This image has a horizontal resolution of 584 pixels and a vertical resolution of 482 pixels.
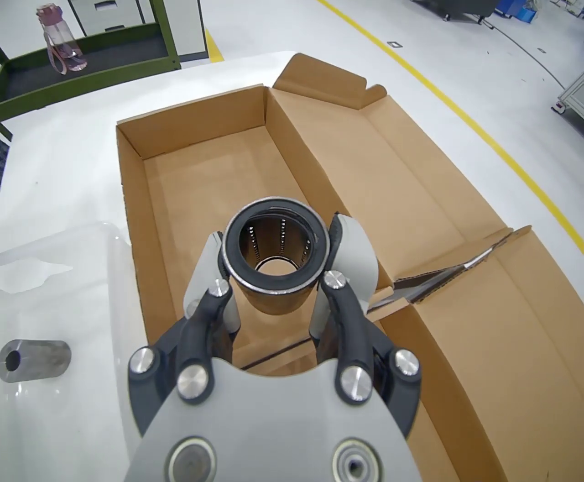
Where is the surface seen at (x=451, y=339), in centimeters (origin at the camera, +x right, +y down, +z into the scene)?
(14.5, 9.5, 18.0)

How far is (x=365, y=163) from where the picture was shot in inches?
11.63

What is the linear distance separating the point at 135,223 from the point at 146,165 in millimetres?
142

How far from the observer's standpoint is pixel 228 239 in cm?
10.7

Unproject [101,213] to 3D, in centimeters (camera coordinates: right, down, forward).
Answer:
(-25.8, -2.5, 29.4)

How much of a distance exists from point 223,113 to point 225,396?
35.3 centimetres

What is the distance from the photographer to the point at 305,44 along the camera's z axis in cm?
173.3

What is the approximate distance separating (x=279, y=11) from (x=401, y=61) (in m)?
1.320

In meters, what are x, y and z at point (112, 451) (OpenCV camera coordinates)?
(-0.169, 0.214, 0.186)

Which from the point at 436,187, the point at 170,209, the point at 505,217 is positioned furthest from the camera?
the point at 505,217

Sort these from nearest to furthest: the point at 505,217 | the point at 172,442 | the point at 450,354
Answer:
the point at 172,442 → the point at 450,354 → the point at 505,217

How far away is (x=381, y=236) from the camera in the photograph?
0.727 ft

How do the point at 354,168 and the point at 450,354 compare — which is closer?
the point at 450,354

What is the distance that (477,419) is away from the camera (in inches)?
5.97

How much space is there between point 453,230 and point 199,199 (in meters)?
0.372

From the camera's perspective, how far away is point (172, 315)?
0.232 meters

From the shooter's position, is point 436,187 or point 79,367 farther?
point 436,187

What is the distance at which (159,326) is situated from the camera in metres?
0.196

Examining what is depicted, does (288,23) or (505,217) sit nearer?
(505,217)

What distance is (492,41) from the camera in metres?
2.269

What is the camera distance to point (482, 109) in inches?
60.30

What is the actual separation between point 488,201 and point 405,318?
135.6 centimetres

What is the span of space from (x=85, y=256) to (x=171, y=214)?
10.7cm
